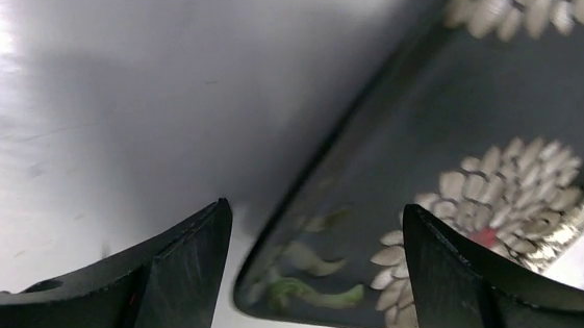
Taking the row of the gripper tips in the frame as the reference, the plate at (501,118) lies above it.
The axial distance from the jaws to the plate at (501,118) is 4.2 centimetres.
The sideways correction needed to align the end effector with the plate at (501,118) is 7.7 centimetres right.
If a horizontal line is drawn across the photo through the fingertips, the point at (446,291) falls below it.
